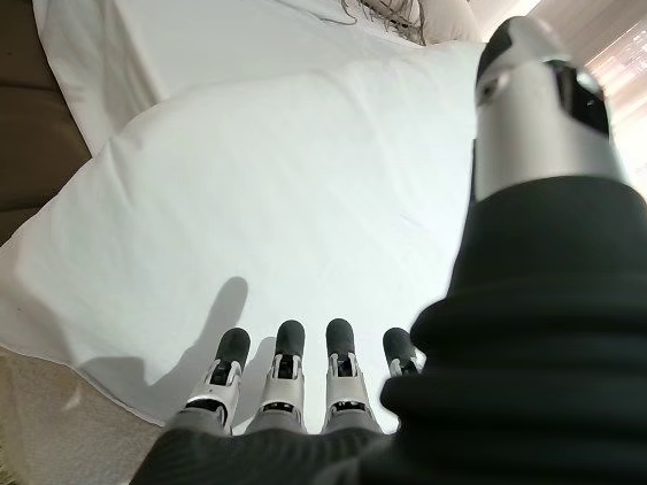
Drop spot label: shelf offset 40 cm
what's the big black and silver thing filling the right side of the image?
It's a digit of the robot hand, likely the thumb, with a ribbed black base and a silver segment.
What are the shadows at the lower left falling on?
The shadows are mostly on the white fabric.
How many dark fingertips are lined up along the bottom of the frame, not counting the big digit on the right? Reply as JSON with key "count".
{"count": 4}
How far does the camera sit from the spot at column 294, row 193?
12.8 inches
Judge whether the surface at column 218, row 128 lies more than 8 inches away from the camera. True or false?
true
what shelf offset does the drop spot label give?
40 cm
Which is the more faraway one, the surface at column 294, row 138 or the surface at column 39, row 294?
the surface at column 294, row 138
